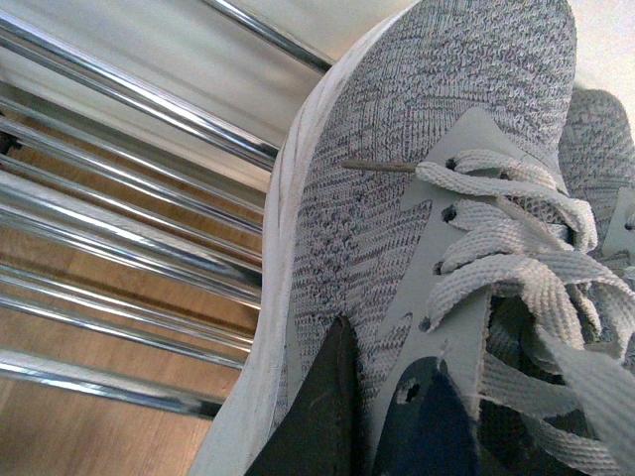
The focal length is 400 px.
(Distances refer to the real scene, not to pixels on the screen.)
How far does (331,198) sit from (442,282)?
0.049 meters

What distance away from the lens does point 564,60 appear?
0.385 ft

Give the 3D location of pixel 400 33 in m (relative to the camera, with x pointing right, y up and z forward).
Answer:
(0.027, 0.068, 0.127)

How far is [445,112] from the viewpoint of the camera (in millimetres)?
110

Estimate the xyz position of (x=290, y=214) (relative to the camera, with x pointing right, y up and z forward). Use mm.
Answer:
(-9, 9, 125)

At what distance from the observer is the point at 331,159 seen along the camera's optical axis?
0.396 feet

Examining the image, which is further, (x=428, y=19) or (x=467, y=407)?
(x=428, y=19)

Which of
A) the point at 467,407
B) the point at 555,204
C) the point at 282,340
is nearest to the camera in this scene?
the point at 467,407

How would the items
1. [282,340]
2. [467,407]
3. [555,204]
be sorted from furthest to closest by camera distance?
1. [282,340]
2. [555,204]
3. [467,407]

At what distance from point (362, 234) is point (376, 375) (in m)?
0.040

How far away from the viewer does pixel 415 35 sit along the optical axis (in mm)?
124

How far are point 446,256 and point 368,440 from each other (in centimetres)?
3.8

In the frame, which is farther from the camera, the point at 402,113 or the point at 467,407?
the point at 402,113

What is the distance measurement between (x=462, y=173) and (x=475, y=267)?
0.030 metres

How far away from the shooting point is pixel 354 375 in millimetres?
80

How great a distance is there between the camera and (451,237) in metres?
0.083

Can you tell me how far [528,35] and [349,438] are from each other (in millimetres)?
123

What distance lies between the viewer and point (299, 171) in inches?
5.14

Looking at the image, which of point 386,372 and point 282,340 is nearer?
point 386,372

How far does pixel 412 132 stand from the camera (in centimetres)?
11.0

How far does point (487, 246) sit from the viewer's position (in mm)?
76

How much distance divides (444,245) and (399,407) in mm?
34

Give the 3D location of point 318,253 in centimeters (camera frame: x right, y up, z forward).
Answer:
(0.0, -0.3, 11.2)
